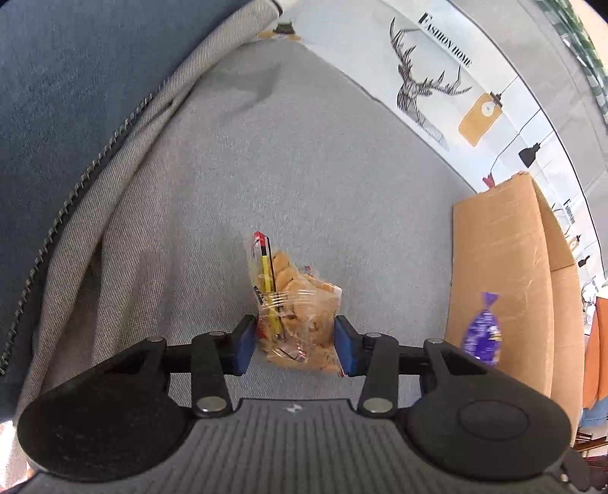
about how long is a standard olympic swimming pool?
an olympic swimming pool is 50 metres long.
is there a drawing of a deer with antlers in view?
yes, there's a deer with big antlers printed on the white patterned surface.
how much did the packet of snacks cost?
can't tell from the photo
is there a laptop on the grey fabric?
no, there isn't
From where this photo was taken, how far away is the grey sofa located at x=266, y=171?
The depth is 22.7 centimeters.
